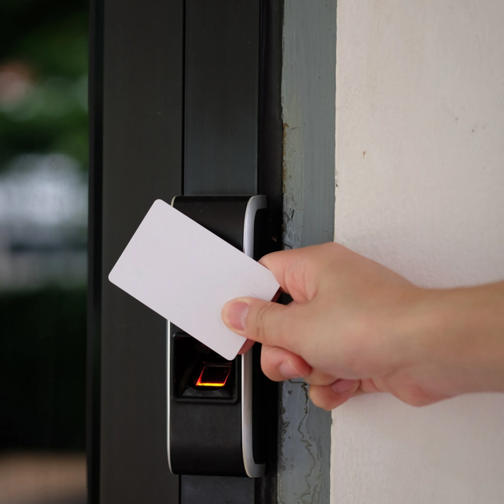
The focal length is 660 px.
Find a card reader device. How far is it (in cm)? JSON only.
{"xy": [212, 378], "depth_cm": 41.2}
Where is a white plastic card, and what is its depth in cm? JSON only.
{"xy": [190, 275], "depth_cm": 38.7}
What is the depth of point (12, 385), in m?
0.522
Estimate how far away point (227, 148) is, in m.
0.436
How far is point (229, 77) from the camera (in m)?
0.433
